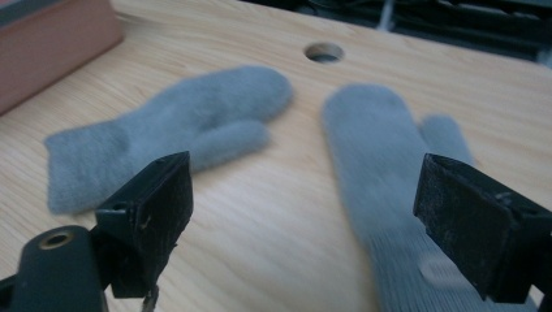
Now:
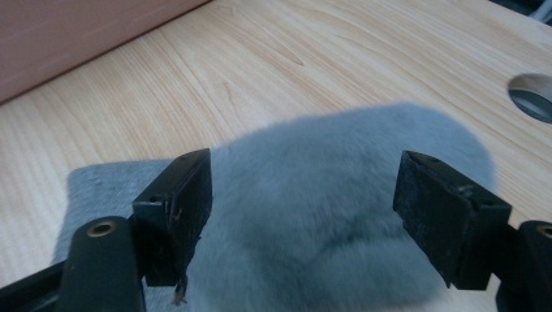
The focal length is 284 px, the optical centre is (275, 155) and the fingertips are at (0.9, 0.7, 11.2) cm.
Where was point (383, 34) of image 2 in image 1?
[233, 41]
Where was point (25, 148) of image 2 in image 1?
out of view
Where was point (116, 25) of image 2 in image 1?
[49, 67]
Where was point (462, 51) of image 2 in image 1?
[278, 39]
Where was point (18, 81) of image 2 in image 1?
out of view
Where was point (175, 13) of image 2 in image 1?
[91, 56]
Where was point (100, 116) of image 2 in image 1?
[51, 123]
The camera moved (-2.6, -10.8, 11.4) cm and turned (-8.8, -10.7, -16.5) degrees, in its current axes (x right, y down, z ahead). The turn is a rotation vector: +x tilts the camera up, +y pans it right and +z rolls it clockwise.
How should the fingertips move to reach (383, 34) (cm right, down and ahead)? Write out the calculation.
Match in image 1: (233, 41)
Lens distortion: small
Without the rotation = (233, 41) rotated by (8.8, 10.7, 16.5) degrees = (328, -13)
Disparity in x = 328 - 383 = -55 px
Pixels from centre = 328 - 275 = 53 px
Depth = (focal length · move right - pixels from centre · move ahead) / disparity = (284 · (-2.6) - 53 · 11.4) / (-55) = (-738.4 - 604.2) / (-55) = -1342.6 / (-55) = 24.4 cm
Right of the camera = (x - centre x) · depth / focal length = (383 - 275) · 24.4 / 284 = 9.3 cm
Down from the camera = (y - centre y) · depth / focal length = (34 - 155) · 24.4 / 284 = -10.4 cm
Offset = (right, down, depth) - fingertips = (9.3, -10.4, 24.4) - (0.9, 0.7, 11.2) = (8.4, -11.1, 13.2) cm
Would closing now pinch that exact spot? no
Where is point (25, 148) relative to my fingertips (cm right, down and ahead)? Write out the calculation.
Match in image 1: out of view, so can't triangulate
Depth by eye ≈ 18.6 cm
Right of the camera ≈ -16.6 cm
Down from the camera ≈ -0.5 cm
Offset = (right, down, depth) - fingertips = (-16.6, -0.5, 18.6) - (0.9, 0.7, 11.2) = (-17.5, -1.2, 7.4) cm
Would closing now pinch that exact spot? no
